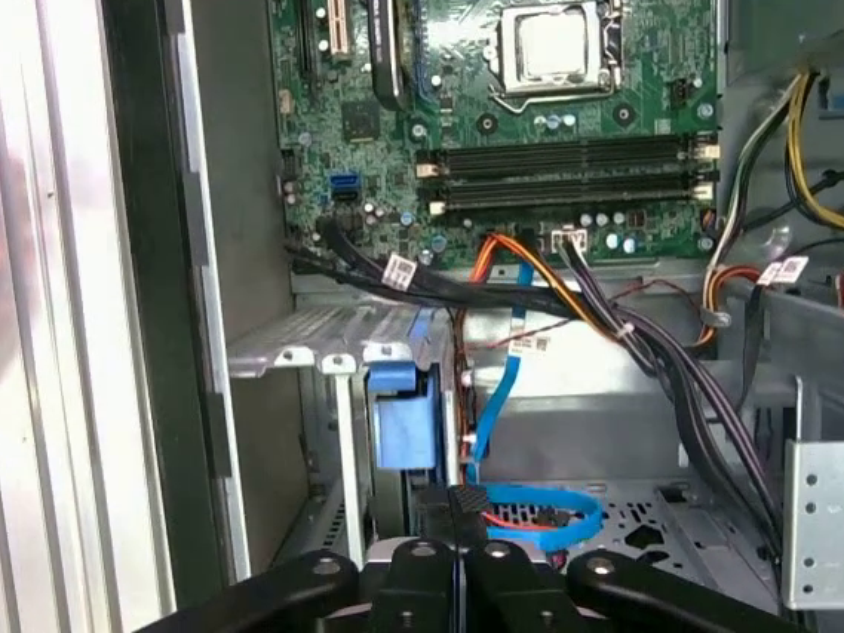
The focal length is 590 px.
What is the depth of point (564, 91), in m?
0.326
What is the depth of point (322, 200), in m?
0.347
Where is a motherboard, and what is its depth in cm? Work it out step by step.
Pixel: (509, 77)
Endpoints: (278, 94), (717, 94)
Span in the image = 717 - 278 = 439 px
Actual span ≈ 24.7 cm
Depth = focal length × actual span / span in the image = 590 × 24.7 / 439 = 33.2 cm
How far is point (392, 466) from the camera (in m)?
0.217
